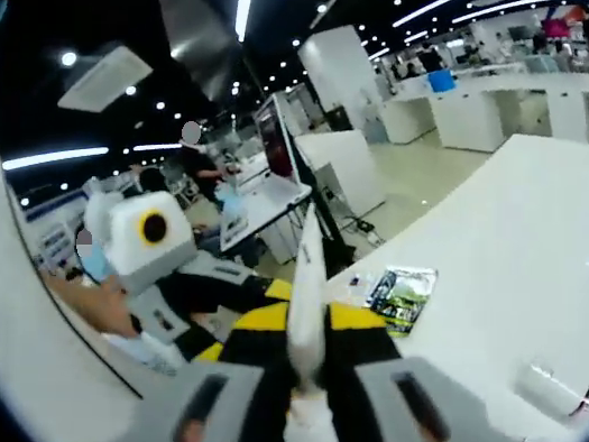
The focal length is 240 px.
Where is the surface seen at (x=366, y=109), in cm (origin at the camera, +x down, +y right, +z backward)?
(-201.8, 129.4, -377.9)

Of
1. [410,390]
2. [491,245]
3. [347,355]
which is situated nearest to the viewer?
[410,390]

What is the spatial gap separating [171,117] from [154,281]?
5470 millimetres

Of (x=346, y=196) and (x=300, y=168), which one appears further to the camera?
(x=346, y=196)

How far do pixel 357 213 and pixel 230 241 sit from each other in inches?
67.31

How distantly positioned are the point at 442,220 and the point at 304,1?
3.818 m

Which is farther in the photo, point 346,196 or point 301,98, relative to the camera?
point 301,98

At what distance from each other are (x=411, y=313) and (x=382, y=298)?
0.072 meters

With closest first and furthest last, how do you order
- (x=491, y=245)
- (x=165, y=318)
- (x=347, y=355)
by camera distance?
(x=347, y=355) → (x=165, y=318) → (x=491, y=245)

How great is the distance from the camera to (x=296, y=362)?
8.0cm

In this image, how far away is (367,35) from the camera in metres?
4.016

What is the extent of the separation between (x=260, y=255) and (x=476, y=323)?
222.0 cm

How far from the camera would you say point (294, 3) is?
2.391 m

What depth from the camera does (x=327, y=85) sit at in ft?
13.143

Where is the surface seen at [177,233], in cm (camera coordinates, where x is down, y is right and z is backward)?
(1.2, -9.3, -17.1)

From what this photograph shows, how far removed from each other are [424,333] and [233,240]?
1.454 feet

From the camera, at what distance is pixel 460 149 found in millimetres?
2189

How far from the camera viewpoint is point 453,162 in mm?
2050

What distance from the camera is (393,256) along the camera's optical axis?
0.494 meters

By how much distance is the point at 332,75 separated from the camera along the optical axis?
12.284 feet

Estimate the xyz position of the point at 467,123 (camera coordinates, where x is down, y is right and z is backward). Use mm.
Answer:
(-1015, 1863, -1869)

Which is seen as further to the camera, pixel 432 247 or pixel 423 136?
pixel 423 136

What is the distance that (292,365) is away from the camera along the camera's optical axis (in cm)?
8.0
